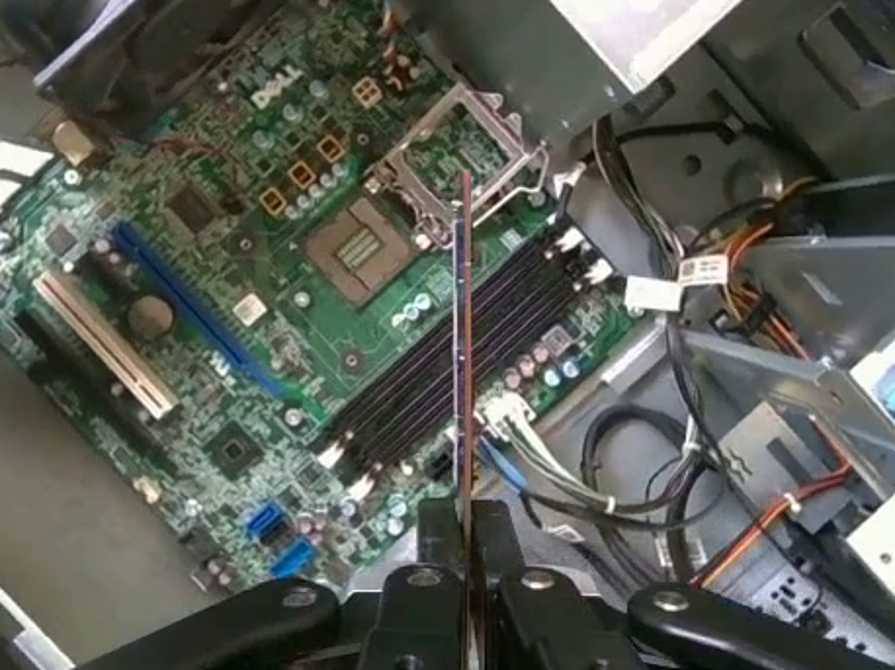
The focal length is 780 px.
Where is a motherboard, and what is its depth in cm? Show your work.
Pixel: (219, 286)
Endpoints: (95, 449), (497, 103)
Size in the image = √((497 - 95)² + (449 - 103)²) = 530 px
True size ≈ 25.0 cm
Depth = focal length × true size / size in the image = 780 × 25.0 / 530 = 36.8 cm
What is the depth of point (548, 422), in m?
0.386
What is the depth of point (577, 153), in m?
0.380
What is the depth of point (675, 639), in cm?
9.9
